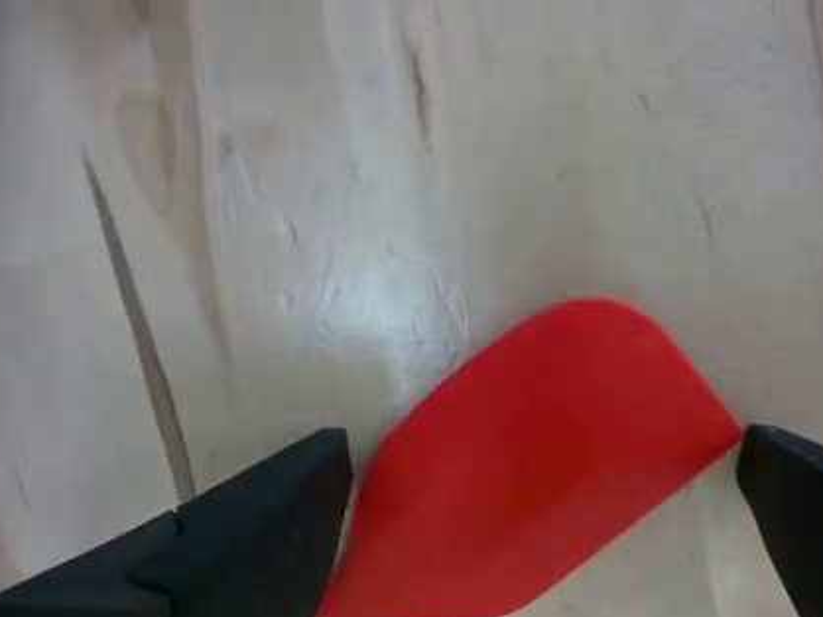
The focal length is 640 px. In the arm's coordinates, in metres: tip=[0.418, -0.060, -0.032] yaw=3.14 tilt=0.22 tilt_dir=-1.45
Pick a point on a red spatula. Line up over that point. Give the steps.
Red spatula: pixel (534, 464)
Where the gripper would land: (561, 459)
Offset right in the image ≈ -0.005 m
Offset up in the image ≈ 0.006 m
Image right, in the arm's axes = (cos(yaw), sin(yaw)) = (cos(3.14), sin(3.14)) = (-1.000, 0.002)
Image up, in the arm's axes = (-sin(yaw), cos(yaw)) = (-0.002, -1.000)
Move = offset right · image right + offset up · image up = -0.005 · (-1.000, 0.002) + 0.006 · (-0.002, -1.000) = (0.005, -0.006) m
New position = tip + move = (0.418, -0.060) + (0.005, -0.006) = (0.423, -0.066) m
Length of the move = √(0.005² + (-0.006)²) = 0.008 m
Lined up to begin with (within 0.02 m)? 0.008 < 0.02, so yes
